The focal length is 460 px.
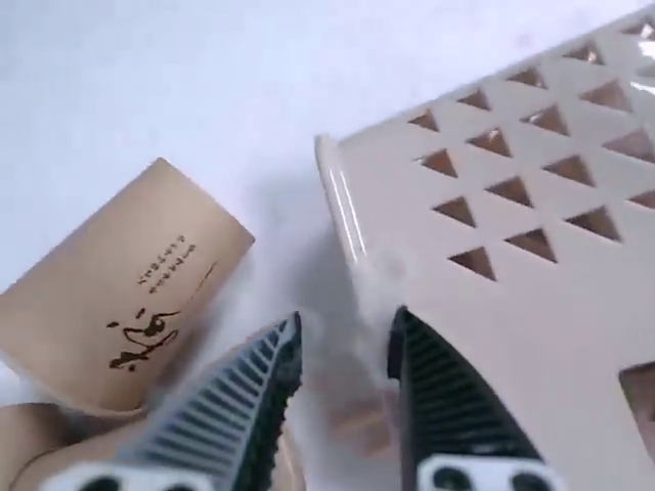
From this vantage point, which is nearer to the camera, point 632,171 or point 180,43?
point 632,171

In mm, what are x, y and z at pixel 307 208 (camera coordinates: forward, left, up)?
(206, 8, 18)

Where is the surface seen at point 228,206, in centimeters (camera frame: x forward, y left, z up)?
(21.5, 4.5, 2.0)

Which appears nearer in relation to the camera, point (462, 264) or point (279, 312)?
point (462, 264)

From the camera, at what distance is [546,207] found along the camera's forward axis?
13.0cm

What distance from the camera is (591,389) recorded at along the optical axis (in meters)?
0.114

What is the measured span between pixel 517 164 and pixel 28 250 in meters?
0.237

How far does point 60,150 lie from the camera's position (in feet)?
0.802

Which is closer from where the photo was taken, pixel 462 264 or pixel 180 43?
pixel 462 264

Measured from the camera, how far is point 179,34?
0.234m

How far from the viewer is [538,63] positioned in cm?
14.5

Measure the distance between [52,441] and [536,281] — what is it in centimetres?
18.6

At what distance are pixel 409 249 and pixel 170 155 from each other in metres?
0.144

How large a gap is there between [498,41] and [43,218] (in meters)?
0.234

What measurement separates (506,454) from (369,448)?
0.115 meters

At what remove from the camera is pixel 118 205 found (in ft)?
0.546

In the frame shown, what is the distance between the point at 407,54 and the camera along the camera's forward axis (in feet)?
0.662

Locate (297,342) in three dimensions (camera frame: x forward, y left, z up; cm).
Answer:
(12.3, 0.8, -2.5)

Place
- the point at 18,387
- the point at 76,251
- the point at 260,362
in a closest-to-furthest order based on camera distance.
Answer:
the point at 260,362, the point at 76,251, the point at 18,387

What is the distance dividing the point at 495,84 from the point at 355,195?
5.7 cm

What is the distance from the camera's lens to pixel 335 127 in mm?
207

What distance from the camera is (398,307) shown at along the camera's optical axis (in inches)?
5.07

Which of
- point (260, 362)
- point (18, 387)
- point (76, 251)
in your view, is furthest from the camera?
point (18, 387)
